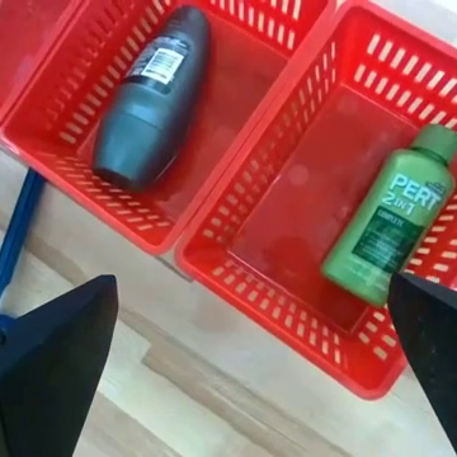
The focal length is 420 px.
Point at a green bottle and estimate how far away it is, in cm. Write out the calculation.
Position in the image: (394, 217)
Opposite edges: (349, 291), (446, 128)
Size in the image = sqrt((446 - 349)^2 + (291 - 128)^2) = 190 px
Actual size: about 9.9 cm
Depth = focal length * actual size / size in the image = 420 * 9.9 / 190 = 21.9 cm
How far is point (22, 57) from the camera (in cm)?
27.8
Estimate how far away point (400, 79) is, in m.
0.215
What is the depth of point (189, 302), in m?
0.253
